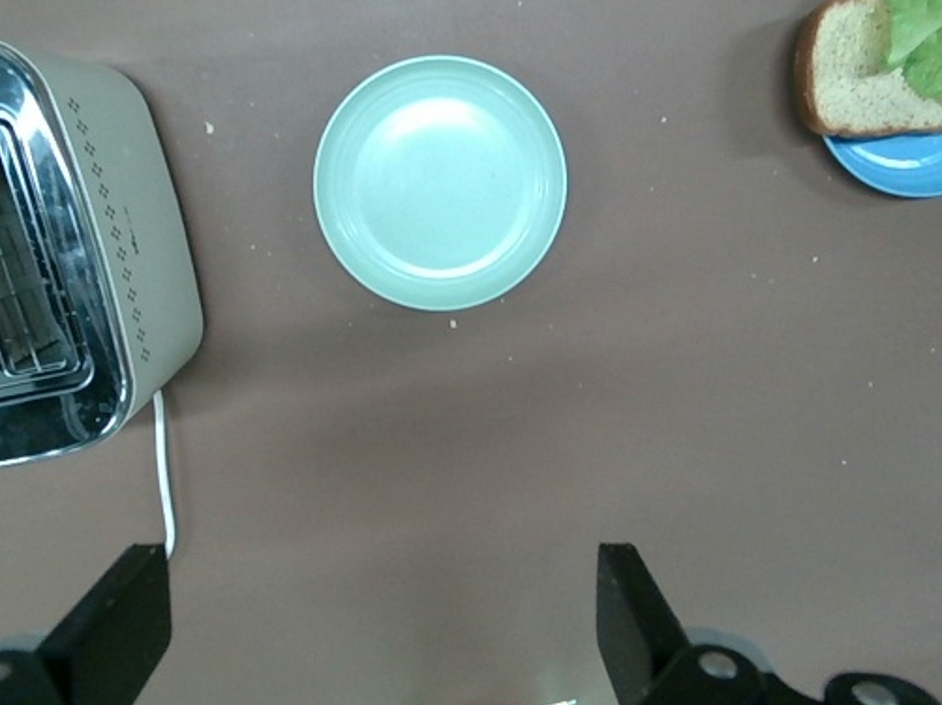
**Question:** The toaster would fall on which page of a book spread, right or left, if the image is printed mirrored?
**Answer:** Right

**Question:** If I crop the image to keep only what lies right of the gripper, will the toaster still be in the crop?
**Answer:** No

